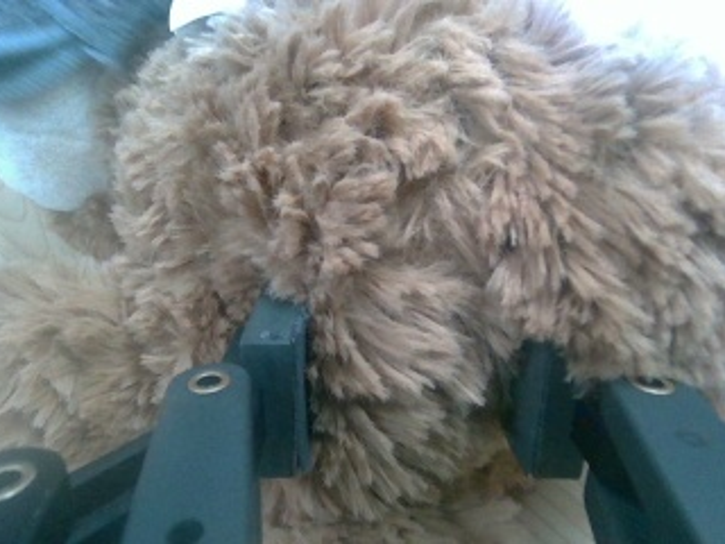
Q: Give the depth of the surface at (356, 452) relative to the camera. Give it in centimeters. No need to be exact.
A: The camera is 8 centimeters from the surface at (356, 452).
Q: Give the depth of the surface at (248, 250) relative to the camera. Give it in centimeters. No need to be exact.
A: The camera is 8 centimeters from the surface at (248, 250).
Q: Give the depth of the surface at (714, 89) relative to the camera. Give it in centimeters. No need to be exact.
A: The camera is 7 centimeters from the surface at (714, 89).
